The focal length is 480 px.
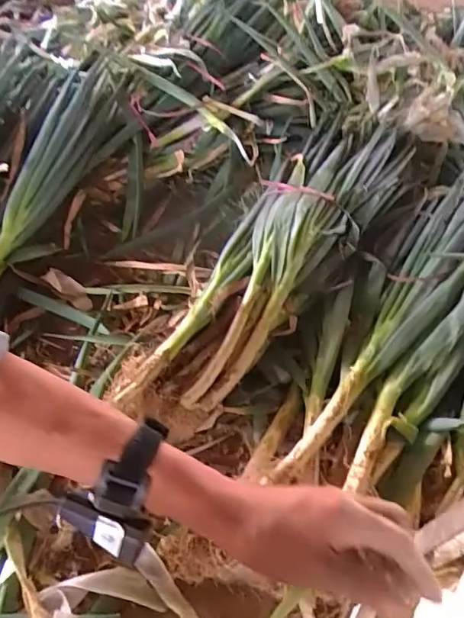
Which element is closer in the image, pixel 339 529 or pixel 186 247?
pixel 339 529

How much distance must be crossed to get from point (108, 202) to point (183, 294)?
1.300 ft

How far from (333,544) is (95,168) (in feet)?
4.06

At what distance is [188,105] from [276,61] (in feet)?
1.23

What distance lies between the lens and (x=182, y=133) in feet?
4.40

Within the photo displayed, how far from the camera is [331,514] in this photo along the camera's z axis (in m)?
0.34

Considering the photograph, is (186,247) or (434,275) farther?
(186,247)

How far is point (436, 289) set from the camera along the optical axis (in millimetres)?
1010

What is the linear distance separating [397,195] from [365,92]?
401 millimetres

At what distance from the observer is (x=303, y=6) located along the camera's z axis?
1.65 meters

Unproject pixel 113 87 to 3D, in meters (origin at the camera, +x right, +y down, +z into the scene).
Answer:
(-0.334, -0.624, 1.358)

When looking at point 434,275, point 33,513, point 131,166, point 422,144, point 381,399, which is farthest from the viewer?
point 422,144

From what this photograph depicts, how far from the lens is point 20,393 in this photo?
339 millimetres

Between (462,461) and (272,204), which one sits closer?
(462,461)

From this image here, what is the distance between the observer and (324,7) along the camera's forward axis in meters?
1.60

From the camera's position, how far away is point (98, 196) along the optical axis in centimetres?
130.6

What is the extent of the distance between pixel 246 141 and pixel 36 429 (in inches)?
49.67

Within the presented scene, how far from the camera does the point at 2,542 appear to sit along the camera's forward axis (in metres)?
0.73

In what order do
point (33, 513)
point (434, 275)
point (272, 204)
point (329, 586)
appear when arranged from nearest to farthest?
point (329, 586) → point (33, 513) → point (434, 275) → point (272, 204)

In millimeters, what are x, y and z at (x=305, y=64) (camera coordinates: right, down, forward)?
(229, -759, 1498)

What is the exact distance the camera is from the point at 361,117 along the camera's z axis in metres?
1.53

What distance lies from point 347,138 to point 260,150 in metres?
0.27

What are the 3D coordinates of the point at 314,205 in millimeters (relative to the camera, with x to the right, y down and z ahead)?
(194, -242, 1132)
